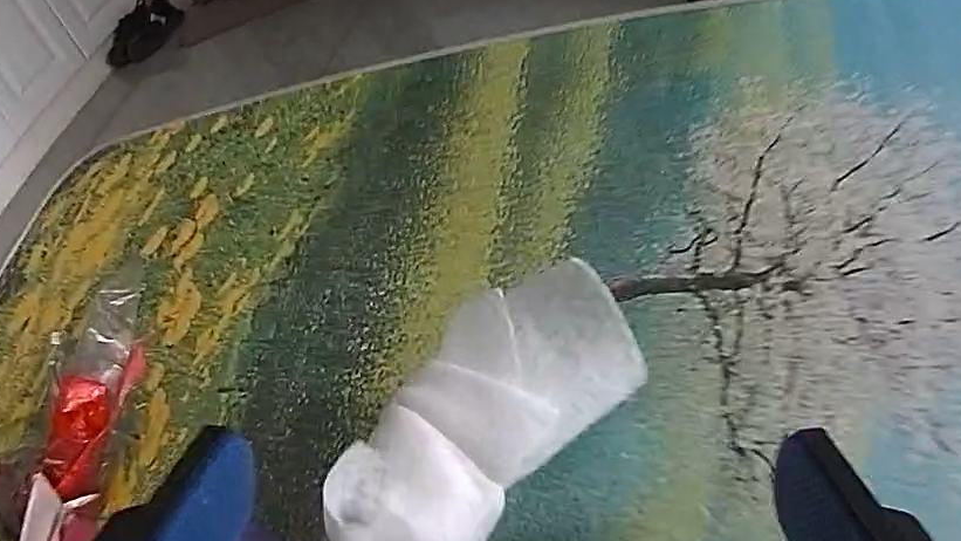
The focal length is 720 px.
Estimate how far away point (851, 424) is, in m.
0.134
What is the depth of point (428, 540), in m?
0.125
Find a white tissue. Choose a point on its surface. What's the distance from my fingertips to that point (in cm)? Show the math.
Where the fingertips would meet: at (520, 442), depth ≈ 12.9 cm
White tissue: at (541, 358), depth ≈ 13.9 cm
Ahead = object depth − fingertip depth = 13.9 − 12.9 = 1.0 cm
Right of the fingertips ≈ 0.4 cm
Down from the fingertips ≈ -1.4 cm
Straight-line distance = √(ahead² + right² + down²) = √(1.0² + 0.4² + (-1.4)²) = 1.8 cm
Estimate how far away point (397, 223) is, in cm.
22.7
